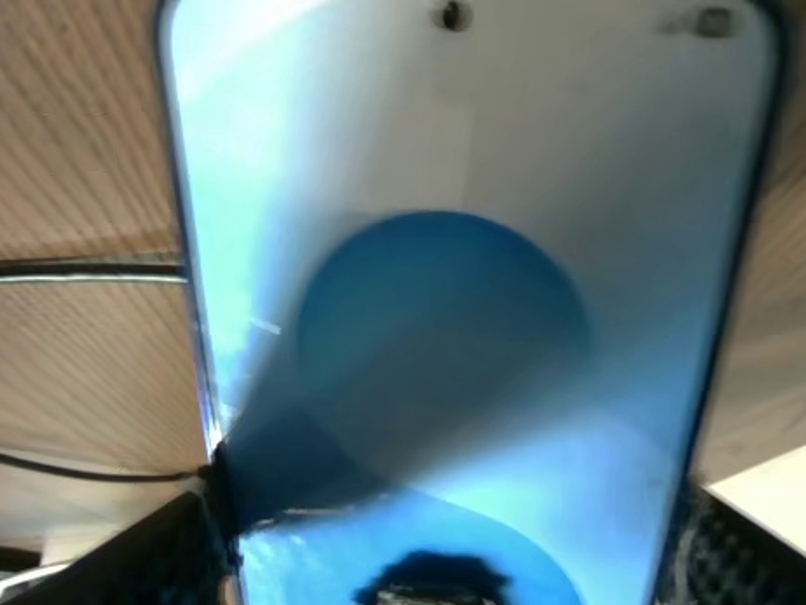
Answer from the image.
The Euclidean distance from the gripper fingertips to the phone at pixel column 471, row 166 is 0.060 m.
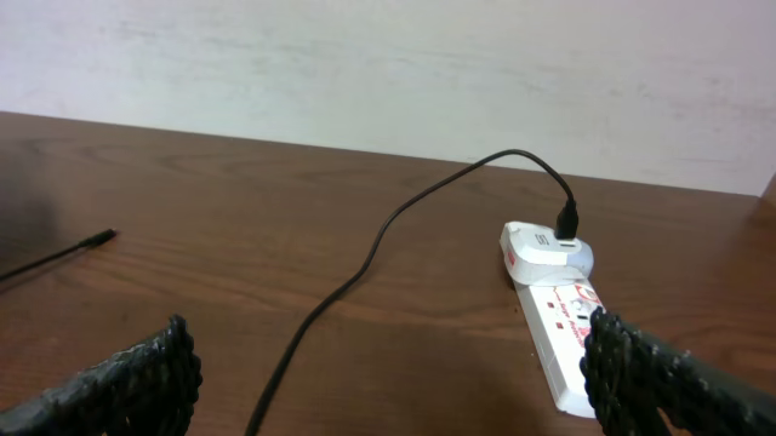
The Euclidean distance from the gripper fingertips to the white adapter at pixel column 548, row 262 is 0.265 m.
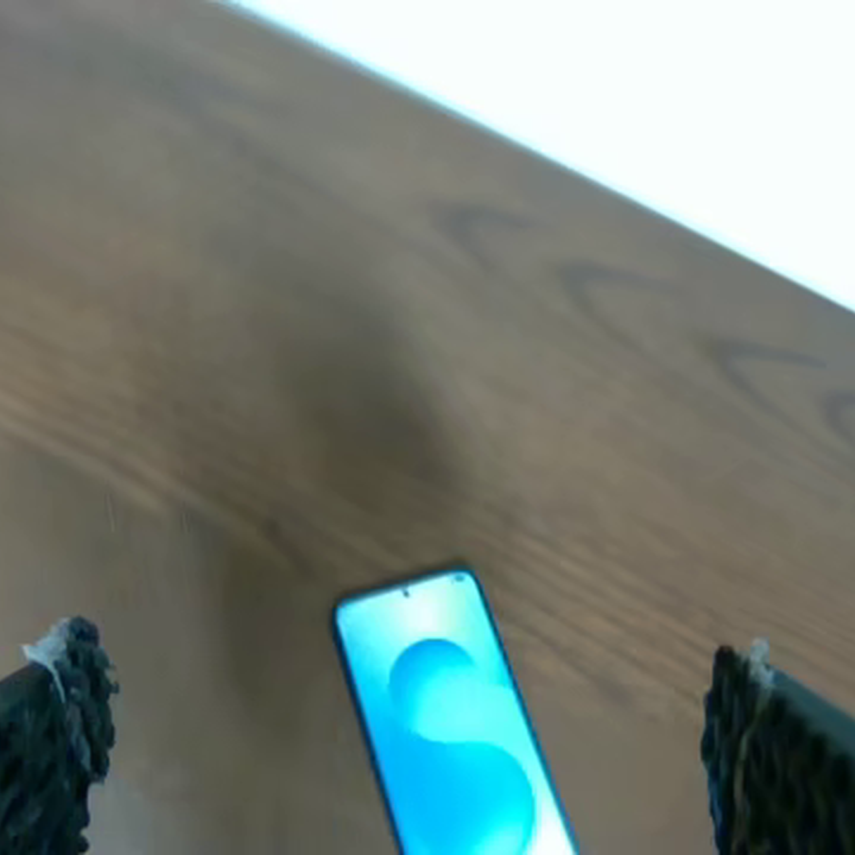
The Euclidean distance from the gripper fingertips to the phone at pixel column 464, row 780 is 0.262 m.
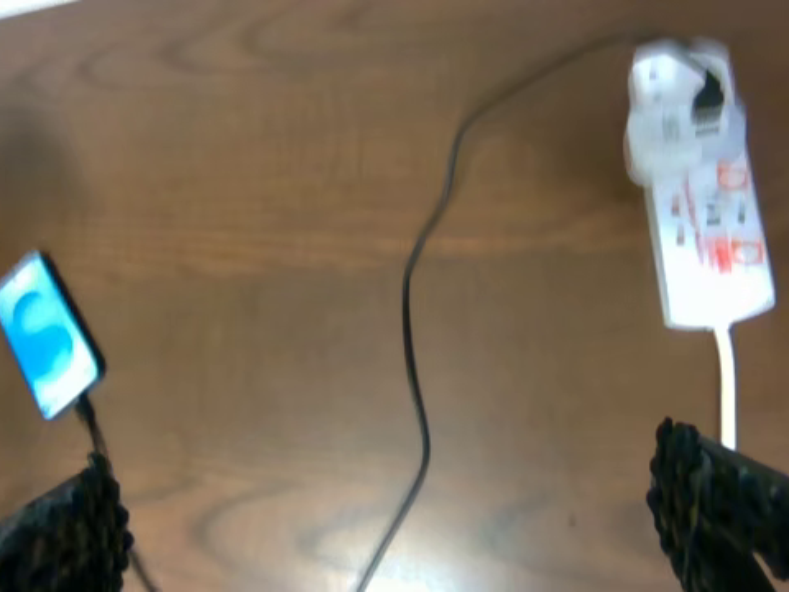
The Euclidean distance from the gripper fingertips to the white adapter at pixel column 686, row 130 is 0.359 m.
